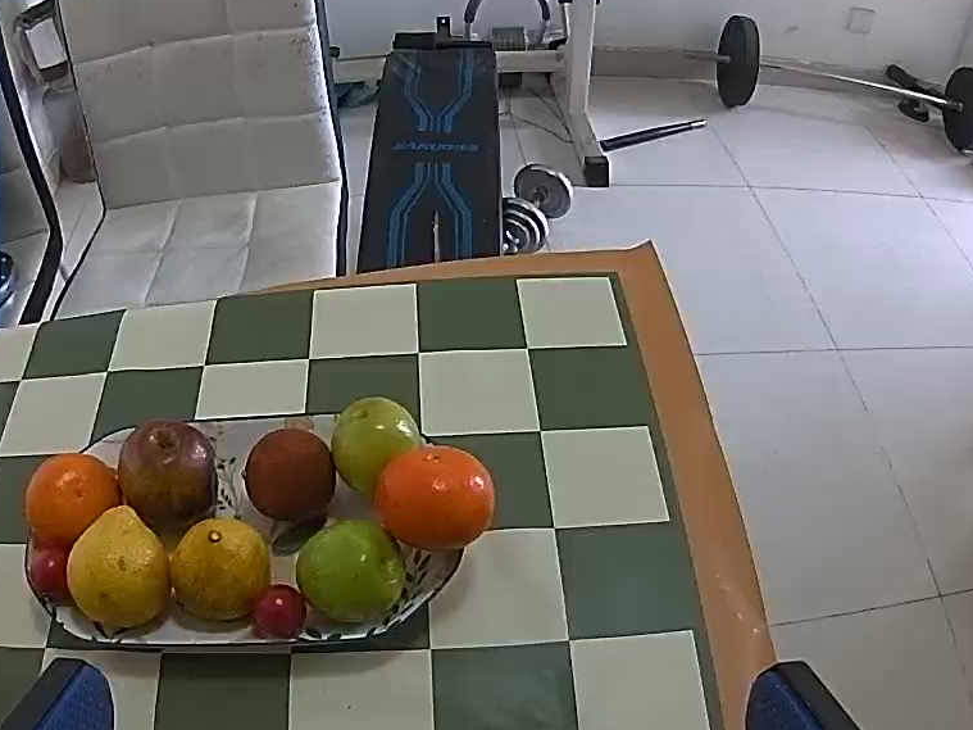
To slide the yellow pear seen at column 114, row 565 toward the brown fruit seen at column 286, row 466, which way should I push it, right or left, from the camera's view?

right

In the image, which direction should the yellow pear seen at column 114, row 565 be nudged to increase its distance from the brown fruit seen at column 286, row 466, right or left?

left

